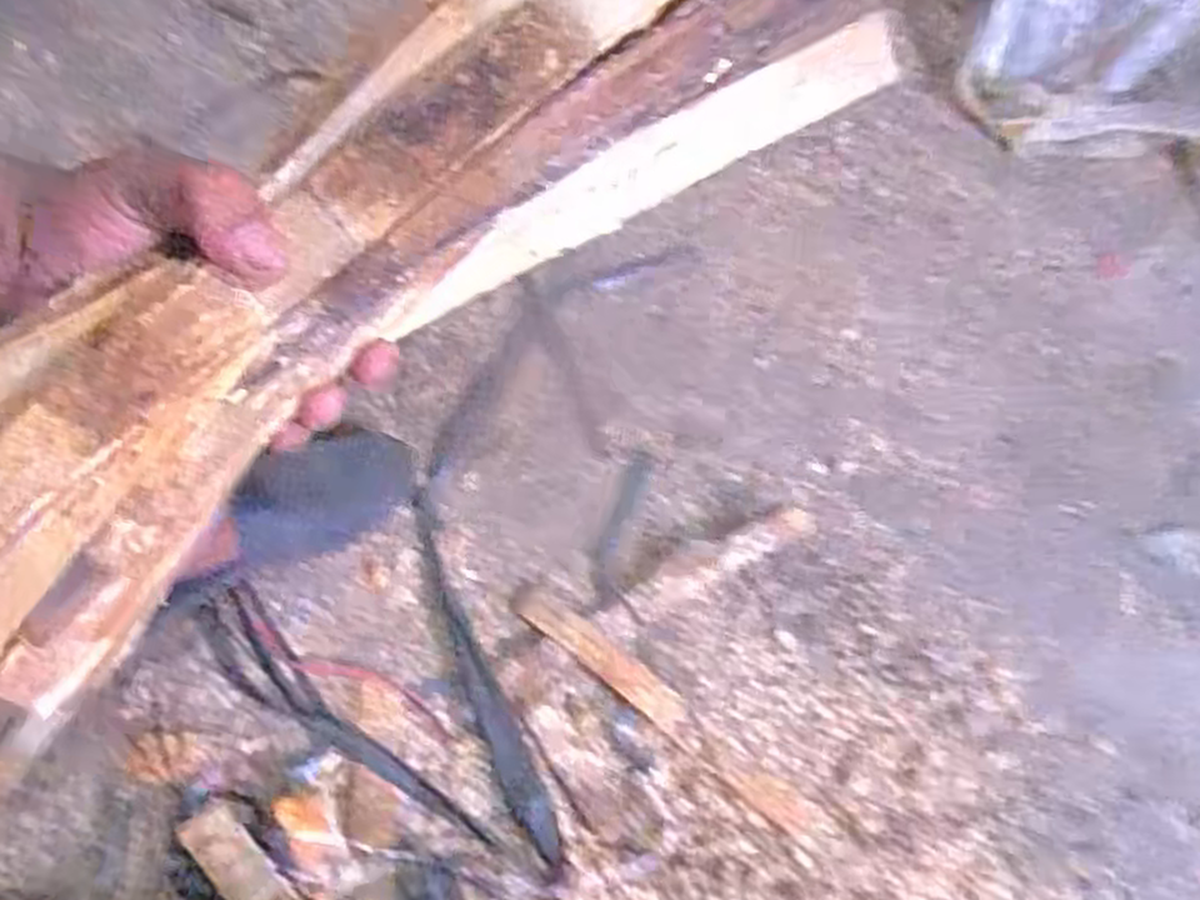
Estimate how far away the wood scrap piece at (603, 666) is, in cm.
77.9
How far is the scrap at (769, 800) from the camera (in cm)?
72.9
